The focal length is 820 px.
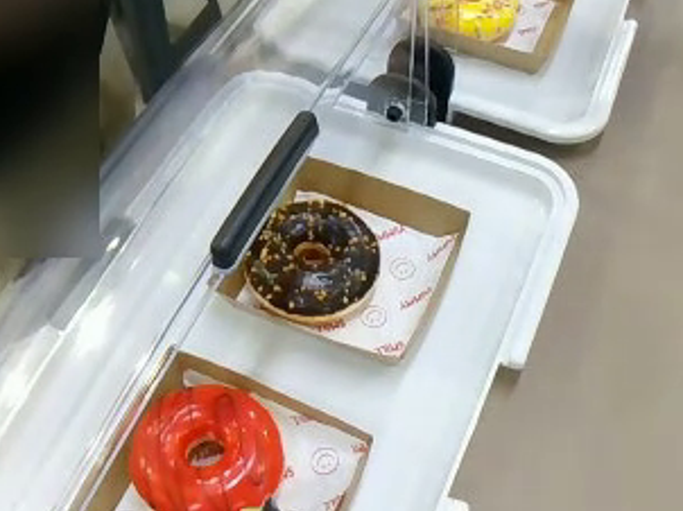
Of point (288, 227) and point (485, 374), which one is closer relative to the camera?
point (485, 374)

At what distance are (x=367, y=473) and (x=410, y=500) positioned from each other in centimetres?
3.2

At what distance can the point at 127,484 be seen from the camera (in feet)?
1.582

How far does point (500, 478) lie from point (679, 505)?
0.120 m

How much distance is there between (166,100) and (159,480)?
220 mm

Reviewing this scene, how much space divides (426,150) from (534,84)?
0.132 meters

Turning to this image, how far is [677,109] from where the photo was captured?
0.679 meters

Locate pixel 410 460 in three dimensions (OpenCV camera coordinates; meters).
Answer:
(0.041, 0.127, 0.498)

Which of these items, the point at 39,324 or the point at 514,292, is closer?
the point at 39,324

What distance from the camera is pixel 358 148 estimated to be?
0.634m

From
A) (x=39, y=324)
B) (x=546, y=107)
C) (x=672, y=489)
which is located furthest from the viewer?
(x=546, y=107)

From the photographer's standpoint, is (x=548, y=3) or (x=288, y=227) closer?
(x=288, y=227)

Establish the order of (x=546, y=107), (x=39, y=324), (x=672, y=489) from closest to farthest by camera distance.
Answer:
(x=39, y=324) → (x=672, y=489) → (x=546, y=107)

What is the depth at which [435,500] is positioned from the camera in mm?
479

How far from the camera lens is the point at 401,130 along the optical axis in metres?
0.634

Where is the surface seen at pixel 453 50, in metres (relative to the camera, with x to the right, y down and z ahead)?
(0.096, -0.181, 0.704)

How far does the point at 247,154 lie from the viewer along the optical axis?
1.340ft

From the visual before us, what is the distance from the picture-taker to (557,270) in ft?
1.819

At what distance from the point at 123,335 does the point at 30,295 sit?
2.75 inches

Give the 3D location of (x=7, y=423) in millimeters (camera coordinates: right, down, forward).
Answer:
(-150, 74, 341)

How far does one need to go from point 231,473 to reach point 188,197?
16.9cm

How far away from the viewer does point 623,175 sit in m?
0.635

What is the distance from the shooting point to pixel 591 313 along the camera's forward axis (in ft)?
1.850
